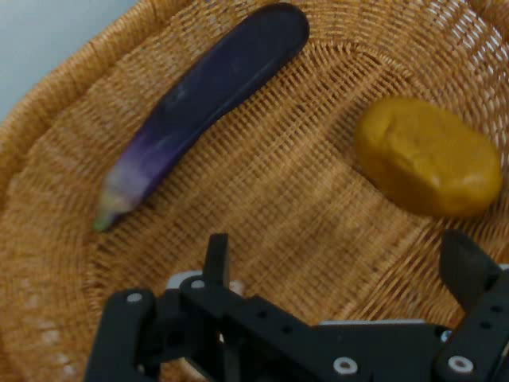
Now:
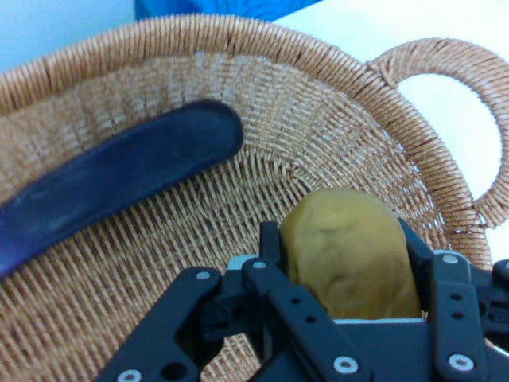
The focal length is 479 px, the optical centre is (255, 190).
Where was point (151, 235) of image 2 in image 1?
[258, 128]
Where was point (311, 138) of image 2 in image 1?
[362, 15]
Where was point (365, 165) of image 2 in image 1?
[416, 21]
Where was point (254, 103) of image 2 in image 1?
[307, 1]
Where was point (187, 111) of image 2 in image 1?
[259, 14]
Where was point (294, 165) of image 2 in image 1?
[355, 43]
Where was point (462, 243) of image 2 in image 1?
out of view
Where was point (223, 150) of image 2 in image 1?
[296, 37]
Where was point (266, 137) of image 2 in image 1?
[324, 27]
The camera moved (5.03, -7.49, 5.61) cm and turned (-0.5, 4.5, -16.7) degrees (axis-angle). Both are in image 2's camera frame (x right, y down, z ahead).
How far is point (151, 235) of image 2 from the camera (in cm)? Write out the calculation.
Match in image 1: (258, 128)
Lens distortion: small
Corrected for the turn = (258, 128) rotated by (0.5, -4.5, 16.7) degrees = (239, 122)
Shift in y = 122 - 235 = -113 px
Pixels from centre = 122 - 190 = -68 px
Depth = (focal length · move down - pixels from centre · move ahead) / shift = (479 · (-7.49) - (-68) · 5.61) / (-113) = (-3587.71 - (-381.48)) / (-113) = -3206.23 / (-113) = 28.4 cm
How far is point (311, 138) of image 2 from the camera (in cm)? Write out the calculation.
Match in image 1: (362, 15)
Lens distortion: small
Corrected for the turn = (362, 15) rotated by (0.5, -4.5, 16.7) degrees = (369, 46)
Shift in y = 46 - 138 = -92 px
Pixels from centre = 46 - 190 = -144 px
Depth = (focal length · move down - pixels from centre · move ahead) / shift = (479 · (-7.49) - (-144) · 5.61) / (-92) = (-3587.71 - (-807.84)) / (-92) = -2779.87 / (-92) = 30.2 cm
